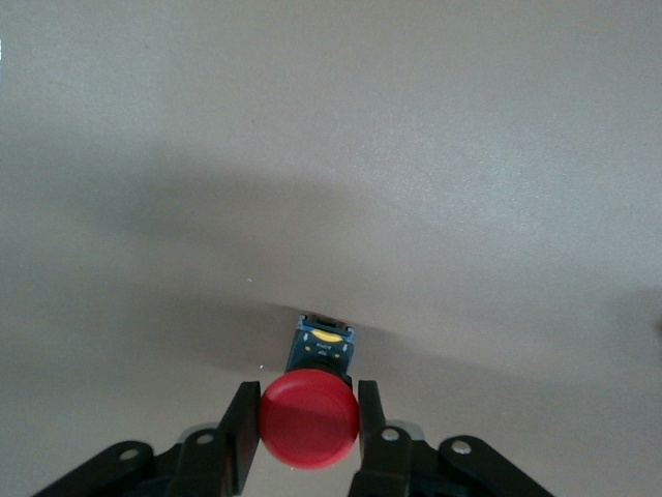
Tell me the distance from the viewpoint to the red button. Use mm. 139mm.
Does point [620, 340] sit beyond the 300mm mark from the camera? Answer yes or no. No.
